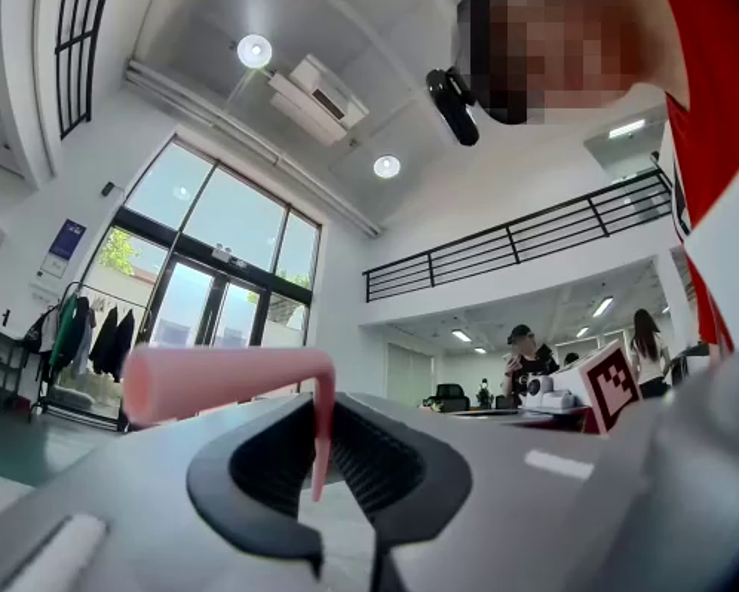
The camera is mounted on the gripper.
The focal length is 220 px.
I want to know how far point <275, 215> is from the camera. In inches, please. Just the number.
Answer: 156.4
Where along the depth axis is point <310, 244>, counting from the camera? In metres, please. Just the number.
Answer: 4.593
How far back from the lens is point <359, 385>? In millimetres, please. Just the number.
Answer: 4502
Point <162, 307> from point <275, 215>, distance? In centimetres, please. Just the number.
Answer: 269.6
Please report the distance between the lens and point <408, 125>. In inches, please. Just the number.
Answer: 162.5
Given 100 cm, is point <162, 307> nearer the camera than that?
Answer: no
